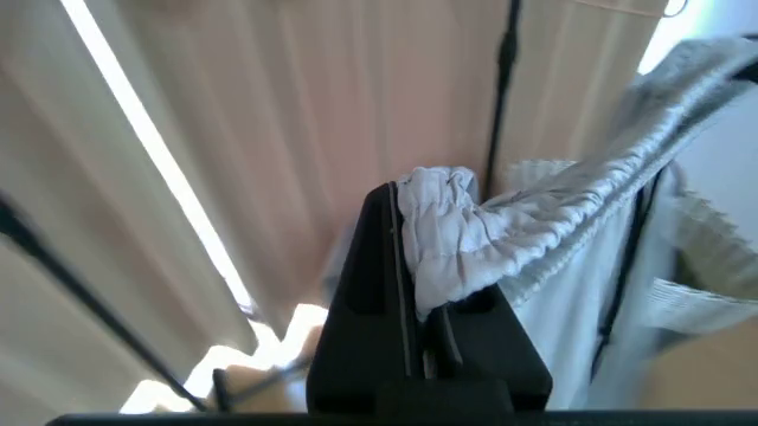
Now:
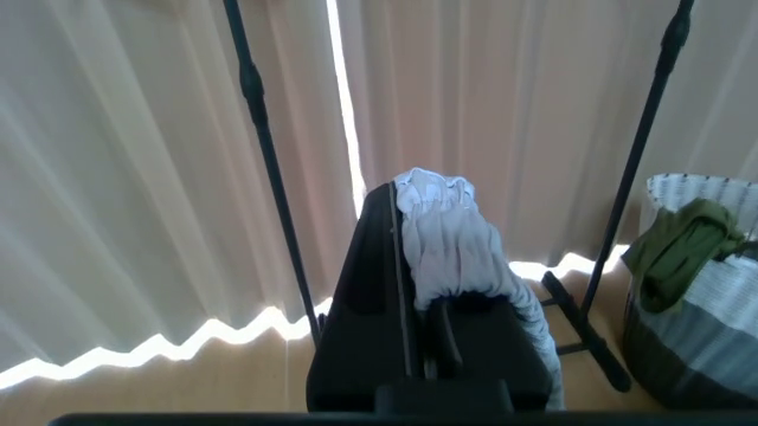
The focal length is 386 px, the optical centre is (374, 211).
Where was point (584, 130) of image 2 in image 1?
[441, 128]
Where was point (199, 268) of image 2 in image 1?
[26, 377]
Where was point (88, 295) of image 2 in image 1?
out of view
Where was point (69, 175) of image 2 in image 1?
out of view
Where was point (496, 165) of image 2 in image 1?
[361, 180]
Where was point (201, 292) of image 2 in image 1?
[43, 397]
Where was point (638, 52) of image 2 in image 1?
[478, 47]
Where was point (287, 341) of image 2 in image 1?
[175, 410]
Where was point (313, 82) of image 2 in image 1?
[108, 143]
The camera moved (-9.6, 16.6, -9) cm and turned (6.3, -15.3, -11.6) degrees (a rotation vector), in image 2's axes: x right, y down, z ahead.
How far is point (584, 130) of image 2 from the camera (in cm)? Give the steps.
Same point in image 1: (441, 128)
Lens distortion: small
Corrected for the turn = (441, 128) rotated by (-6.3, 15.3, 11.6) degrees = (565, 193)
Parallax in y = 193 − 130 = 63 px
Pixels from centre = 193 − 211 = -18 px
Depth = (focal length × move down − pixels from centre × move ahead) / parallax = (386 × 16.6 − (-18) × (-9)) / 63 = (6407.6 − 162) / 63 = 6245.6 / 63 = 99.1 cm
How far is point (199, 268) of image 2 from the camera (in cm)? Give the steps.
Same point in image 1: (26, 377)
Lens distortion: small
Corrected for the turn = (26, 377) rotated by (-6.3, 15.3, 11.6) degrees = (145, 339)
Parallax in y = 339 − 268 = 71 px
Pixels from centre = 339 − 211 = 128 px
Depth = (focal length × move down − pixels from centre × move ahead) / parallax = (386 × 16.6 − 128 × (-9)) / 71 = (6407.6 − (-1152)) / 71 = 7559.6 / 71 = 106.5 cm
